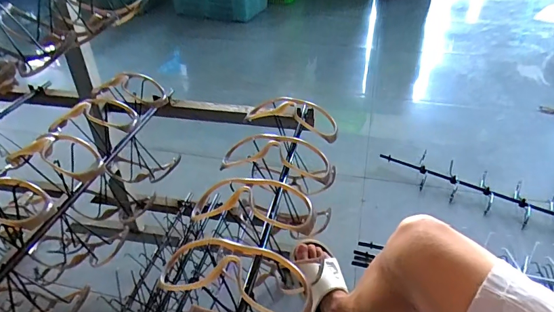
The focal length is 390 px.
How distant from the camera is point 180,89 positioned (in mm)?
2178

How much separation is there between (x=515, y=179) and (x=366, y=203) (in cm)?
47.3

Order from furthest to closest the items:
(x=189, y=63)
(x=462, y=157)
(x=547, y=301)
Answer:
(x=189, y=63)
(x=462, y=157)
(x=547, y=301)

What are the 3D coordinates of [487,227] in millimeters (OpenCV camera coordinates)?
(567, 192, 1044)

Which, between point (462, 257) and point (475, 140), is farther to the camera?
point (475, 140)

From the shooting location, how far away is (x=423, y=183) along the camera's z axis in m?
1.16

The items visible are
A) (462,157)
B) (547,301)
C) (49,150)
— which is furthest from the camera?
(462,157)

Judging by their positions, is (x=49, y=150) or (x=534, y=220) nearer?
(x=49, y=150)

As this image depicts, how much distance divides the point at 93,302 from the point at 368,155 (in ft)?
2.91

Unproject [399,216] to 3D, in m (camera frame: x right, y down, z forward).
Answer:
(0.331, 0.163, 1.054)

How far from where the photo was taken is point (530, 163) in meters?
1.24

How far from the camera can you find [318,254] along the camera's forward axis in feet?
2.71

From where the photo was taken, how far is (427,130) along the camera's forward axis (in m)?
1.36

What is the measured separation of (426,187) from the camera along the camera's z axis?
1.15m

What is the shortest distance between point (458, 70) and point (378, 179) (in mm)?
1075

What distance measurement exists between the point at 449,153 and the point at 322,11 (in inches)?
43.15

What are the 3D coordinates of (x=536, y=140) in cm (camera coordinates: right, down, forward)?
(93.0, -5.7, 139.3)

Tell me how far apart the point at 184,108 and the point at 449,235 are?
0.50 m

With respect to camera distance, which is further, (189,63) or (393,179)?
(189,63)

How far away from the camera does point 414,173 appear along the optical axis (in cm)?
118.8

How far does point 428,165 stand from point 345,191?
0.29 metres

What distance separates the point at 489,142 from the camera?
135.4 cm

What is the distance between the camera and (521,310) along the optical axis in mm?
384
